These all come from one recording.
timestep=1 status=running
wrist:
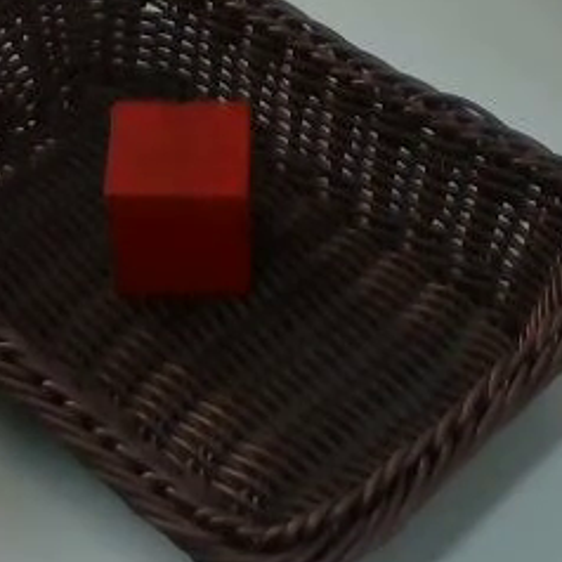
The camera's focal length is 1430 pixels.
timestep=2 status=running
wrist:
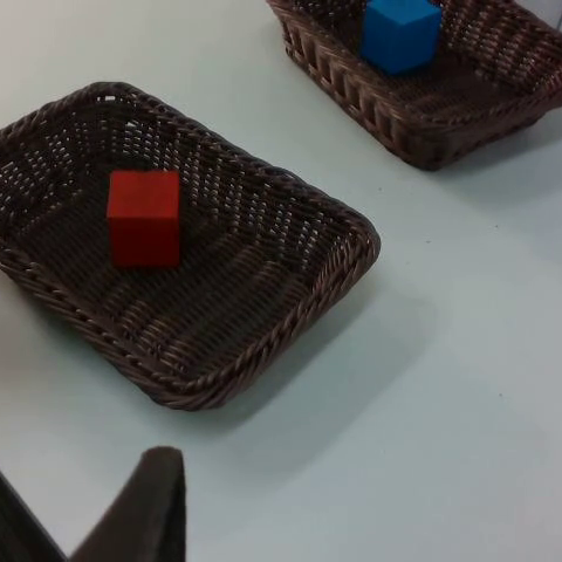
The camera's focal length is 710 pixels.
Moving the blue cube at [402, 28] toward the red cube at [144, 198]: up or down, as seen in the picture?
down
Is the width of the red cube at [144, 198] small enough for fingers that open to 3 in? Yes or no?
Yes
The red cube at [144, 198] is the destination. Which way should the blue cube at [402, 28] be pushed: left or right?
left
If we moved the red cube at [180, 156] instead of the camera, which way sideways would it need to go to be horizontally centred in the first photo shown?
right
